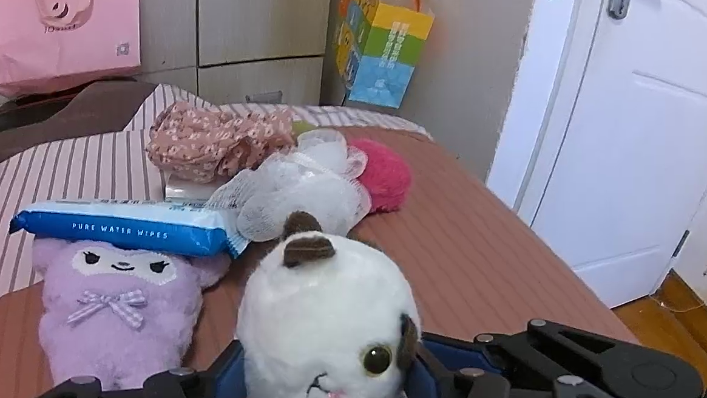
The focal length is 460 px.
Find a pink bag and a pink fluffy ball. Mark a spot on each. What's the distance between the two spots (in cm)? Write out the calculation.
Pink bag: pixel (63, 17), depth ≈ 67.9 cm
Pink fluffy ball: pixel (386, 177), depth ≈ 28.6 cm
Gap in the image plane ≈ 66.0 cm
Depth gap = 67.9 - 28.6 = 39.3 cm
Distance = √(gap in the image plane² + depth gap²) = √(66.0² + 39.3²) = 76.8 cm
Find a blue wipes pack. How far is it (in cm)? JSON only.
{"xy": [181, 229], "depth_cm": 20.3}
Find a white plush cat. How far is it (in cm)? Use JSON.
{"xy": [326, 316], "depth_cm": 13.2}
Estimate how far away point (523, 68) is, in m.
0.58
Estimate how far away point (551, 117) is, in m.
0.65
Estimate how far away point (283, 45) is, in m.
1.07
